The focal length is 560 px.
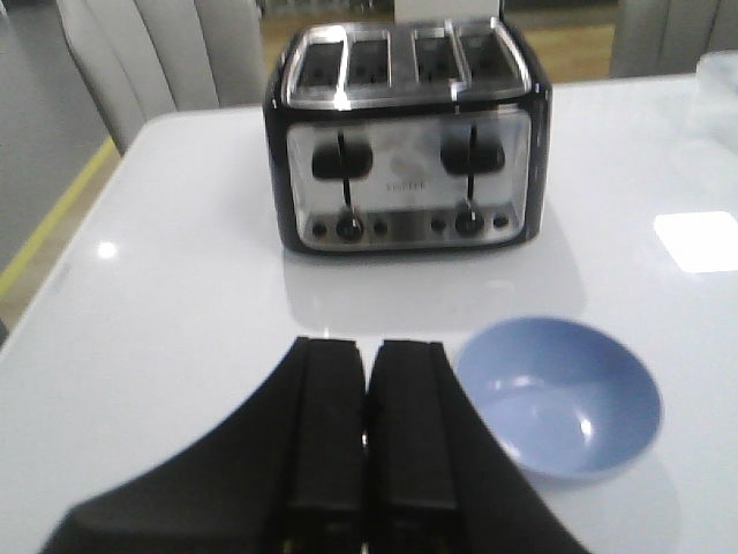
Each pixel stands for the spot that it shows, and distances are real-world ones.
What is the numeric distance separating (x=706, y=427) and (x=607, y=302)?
131 millimetres

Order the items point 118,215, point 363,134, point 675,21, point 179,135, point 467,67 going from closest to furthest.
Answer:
point 363,134, point 467,67, point 118,215, point 179,135, point 675,21

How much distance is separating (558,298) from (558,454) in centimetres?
16.2

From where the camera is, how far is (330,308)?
529mm

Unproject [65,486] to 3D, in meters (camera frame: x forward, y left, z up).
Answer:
(0.410, 0.219, -0.169)

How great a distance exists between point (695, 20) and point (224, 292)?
1.516 m

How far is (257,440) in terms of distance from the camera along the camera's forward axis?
0.256ft

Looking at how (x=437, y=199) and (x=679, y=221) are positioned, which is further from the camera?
(x=679, y=221)

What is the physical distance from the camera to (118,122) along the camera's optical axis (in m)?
1.366

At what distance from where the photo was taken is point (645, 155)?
69.4cm

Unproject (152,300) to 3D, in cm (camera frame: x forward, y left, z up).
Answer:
(55.6, 21.2, -4.8)

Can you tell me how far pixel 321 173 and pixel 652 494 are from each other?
1.129 feet

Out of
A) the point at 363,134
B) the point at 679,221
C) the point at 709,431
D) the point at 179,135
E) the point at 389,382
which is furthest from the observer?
the point at 179,135

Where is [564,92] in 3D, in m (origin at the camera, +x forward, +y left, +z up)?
(0.848, -0.290, 0.236)

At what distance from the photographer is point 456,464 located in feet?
0.255

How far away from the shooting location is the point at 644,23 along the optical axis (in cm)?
150.2

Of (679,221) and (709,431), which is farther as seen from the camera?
(679,221)

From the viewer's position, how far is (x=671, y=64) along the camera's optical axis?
1.554 meters

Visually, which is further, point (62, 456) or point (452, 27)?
point (452, 27)

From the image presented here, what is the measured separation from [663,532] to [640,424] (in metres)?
0.066

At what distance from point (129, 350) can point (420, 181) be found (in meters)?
0.301

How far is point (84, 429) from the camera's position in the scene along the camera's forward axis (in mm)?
446

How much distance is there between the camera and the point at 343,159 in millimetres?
496
